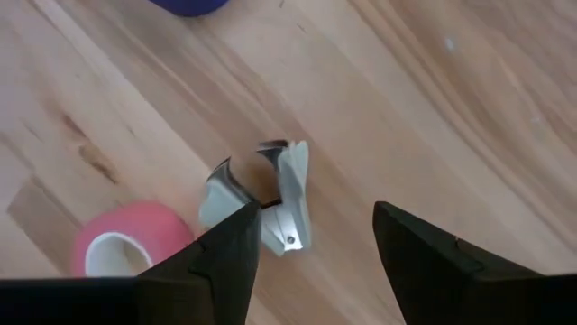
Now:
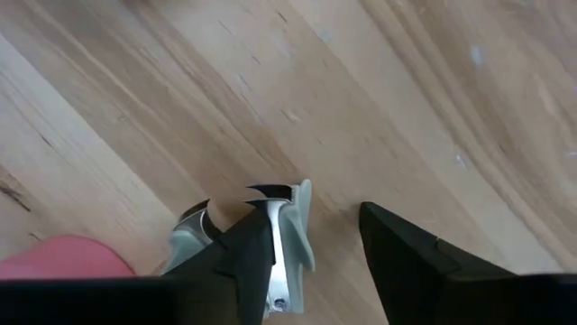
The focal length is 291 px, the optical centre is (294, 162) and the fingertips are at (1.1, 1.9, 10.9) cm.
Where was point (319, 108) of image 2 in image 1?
[330, 93]
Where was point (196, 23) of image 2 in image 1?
[240, 37]
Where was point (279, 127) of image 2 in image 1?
[298, 108]
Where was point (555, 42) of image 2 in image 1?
[513, 31]
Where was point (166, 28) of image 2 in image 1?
[217, 43]
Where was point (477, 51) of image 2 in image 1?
[450, 42]
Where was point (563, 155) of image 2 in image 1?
[529, 121]
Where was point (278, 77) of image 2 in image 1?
[298, 72]
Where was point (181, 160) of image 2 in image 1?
[224, 136]
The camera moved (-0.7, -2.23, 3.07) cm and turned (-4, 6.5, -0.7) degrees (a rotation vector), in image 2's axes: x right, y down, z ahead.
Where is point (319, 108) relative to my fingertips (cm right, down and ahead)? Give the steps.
In image 1: (330, 93)
Lens distortion: small
With the camera's turn undone = (330, 93) rotated by (4, -6.5, 0.7) degrees = (298, 72)
Disparity in y = 72 − 108 = -36 px
Pixels from centre = 72 − 162 = -90 px
Depth = (focal length × move down − pixels from centre × move ahead) ÷ disparity = (291 × (-2.23) − (-90) × 3.07) ÷ (-36) = (-648.93 − (-276.3)) ÷ (-36) = -372.63 ÷ (-36) = 10.4 cm
Right of the camera = (x − centre x) × depth ÷ focal length = (319 − 294) × 10.4 ÷ 291 = 0.9 cm
Down from the camera = (y − centre y) × depth ÷ focal length = (108 − 162) × 10.4 ÷ 291 = -1.9 cm
From the fingertips = (right, down, depth) − fingertips = (0.9, -1.9, 10.4) − (1.1, 1.9, 10.9) = (-0.2, -3.8, -0.5) cm
Between the fingers? no
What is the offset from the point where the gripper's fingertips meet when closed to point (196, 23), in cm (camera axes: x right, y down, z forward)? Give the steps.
In image 1: (240, 37)
Lens distortion: small
With the camera's turn undone = (240, 37) rotated by (4, -6.5, 0.7) degrees = (204, 7)
Disparity in y = 7 − 23 = -16 px
Pixels from centre = 7 − 162 = -155 px
Depth = (focal length × move down − pixels from centre × move ahead) ÷ disparity = (291 × (-2.23) − (-155) × 3.07) ÷ (-16) = (-648.93 − (-475.85)) ÷ (-16) = -173.08 ÷ (-16) = 10.8 cm
Right of the camera = (x − centre x) × depth ÷ focal length = (196 − 294) × 10.8 ÷ 291 = -3.6 cm
Down from the camera = (y − centre y) × depth ÷ focal length = (23 − 162) × 10.8 ÷ 291 = -5.2 cm
From the fingertips = (right, down, depth) − fingertips = (-3.6, -5.2, 10.8) − (1.1, 1.9, 10.9) = (-4.7, -7.1, -0.1) cm
Between the fingers? no
